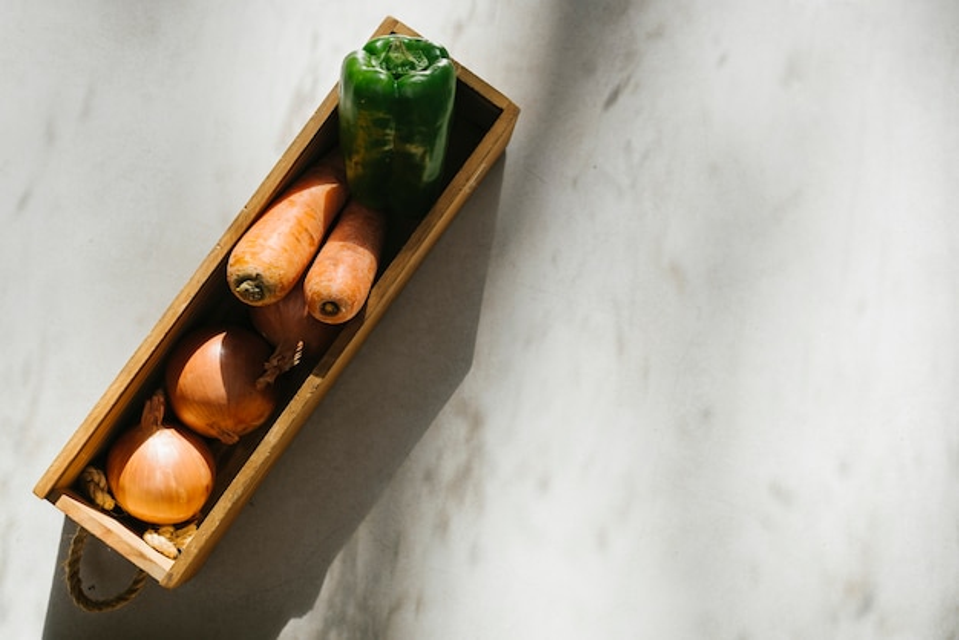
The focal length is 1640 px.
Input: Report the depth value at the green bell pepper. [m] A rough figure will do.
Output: Approximately 1.04 m
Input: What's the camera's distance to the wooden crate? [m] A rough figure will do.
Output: Approximately 1.10 m
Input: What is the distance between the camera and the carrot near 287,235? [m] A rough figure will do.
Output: Approximately 1.05 m
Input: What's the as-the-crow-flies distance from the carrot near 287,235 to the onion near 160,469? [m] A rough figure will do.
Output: Approximately 0.17 m
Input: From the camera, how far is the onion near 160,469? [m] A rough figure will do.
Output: Approximately 1.06 m
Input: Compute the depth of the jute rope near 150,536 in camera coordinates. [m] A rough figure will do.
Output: Approximately 1.07 m
